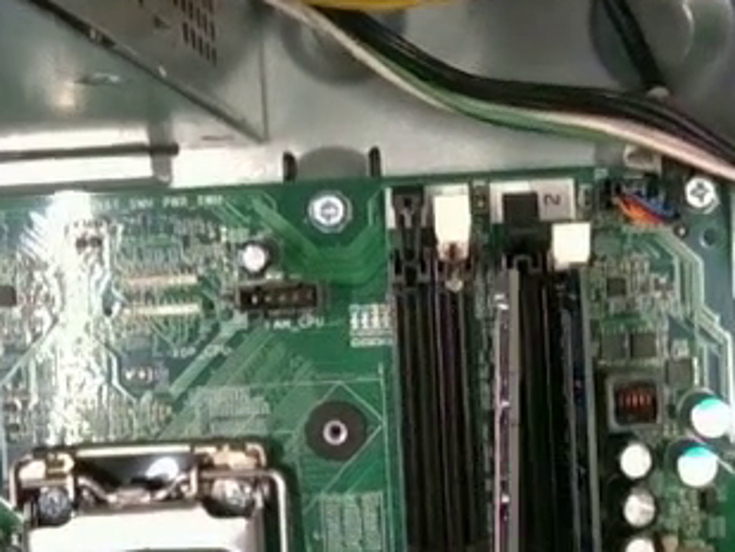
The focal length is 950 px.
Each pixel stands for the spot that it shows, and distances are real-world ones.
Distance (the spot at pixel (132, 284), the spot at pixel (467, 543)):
3 in
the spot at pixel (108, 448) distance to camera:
8 in
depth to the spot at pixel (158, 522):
7 in
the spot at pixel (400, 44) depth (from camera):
7 in
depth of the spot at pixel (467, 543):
7 in
